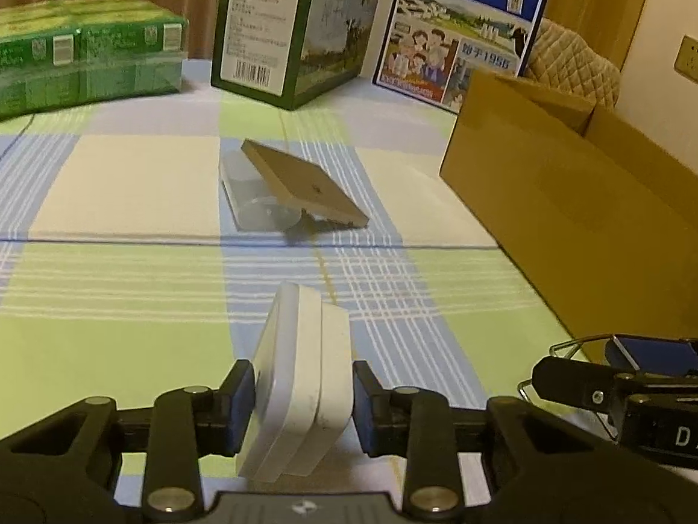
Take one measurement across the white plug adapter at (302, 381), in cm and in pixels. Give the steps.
Actual size ≈ 6.6 cm
Opposite edges: (287, 475), (318, 293)
Size in pixels = √((318 − 287)² + (475 − 293)²) = 185 px
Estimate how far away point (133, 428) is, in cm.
9.4
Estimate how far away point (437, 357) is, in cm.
26.9
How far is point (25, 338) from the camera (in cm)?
22.0
